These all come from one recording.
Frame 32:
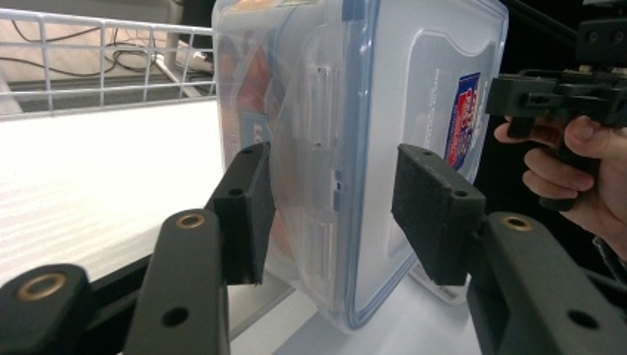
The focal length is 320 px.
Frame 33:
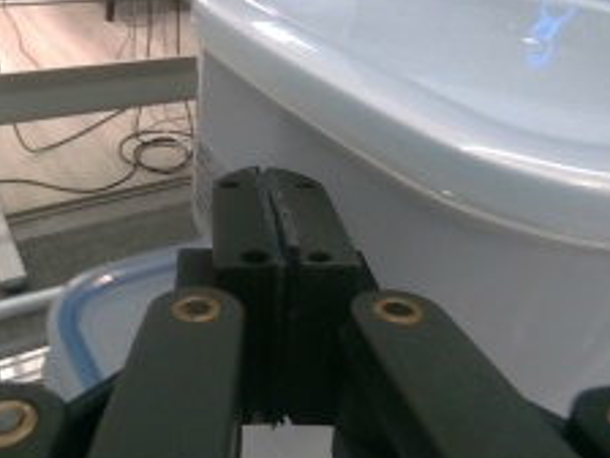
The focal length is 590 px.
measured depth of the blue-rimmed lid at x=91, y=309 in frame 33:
131 mm
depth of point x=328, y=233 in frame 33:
97 mm
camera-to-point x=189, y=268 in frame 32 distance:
61 mm
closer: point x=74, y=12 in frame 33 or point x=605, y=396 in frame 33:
Point x=605, y=396 in frame 33
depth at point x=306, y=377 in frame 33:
90 mm
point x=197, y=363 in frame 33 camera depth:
66 mm
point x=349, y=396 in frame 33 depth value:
86 mm
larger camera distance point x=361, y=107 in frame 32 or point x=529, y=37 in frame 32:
Point x=529, y=37 in frame 32
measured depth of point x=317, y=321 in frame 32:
363 mm
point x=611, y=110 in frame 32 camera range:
197 mm
